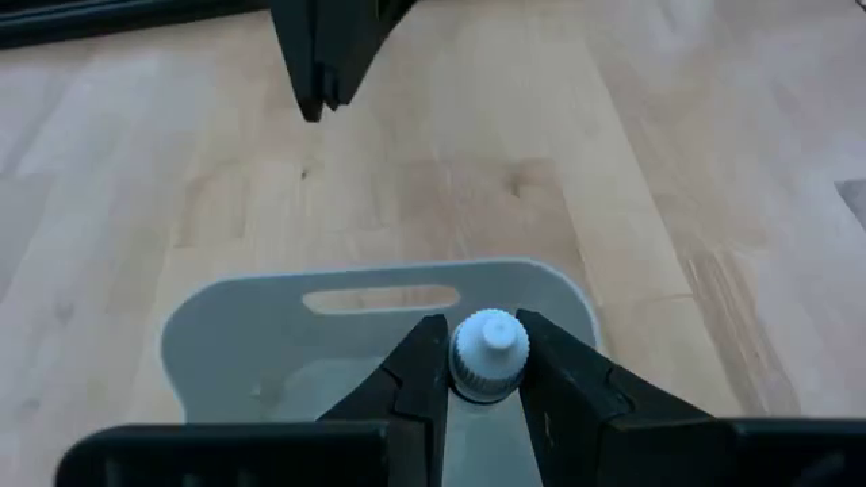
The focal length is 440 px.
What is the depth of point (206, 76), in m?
0.315
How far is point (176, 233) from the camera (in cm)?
25.1
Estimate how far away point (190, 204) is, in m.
0.260
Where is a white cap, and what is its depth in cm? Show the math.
Pixel: (489, 356)
Opposite edges: (489, 310), (489, 402)
Size in the image = 402 - 310 = 92 px
Physical size: about 1.9 cm
Distance = focal length * physical size / size in the image = 440 * 1.9 / 92 = 9.1 cm
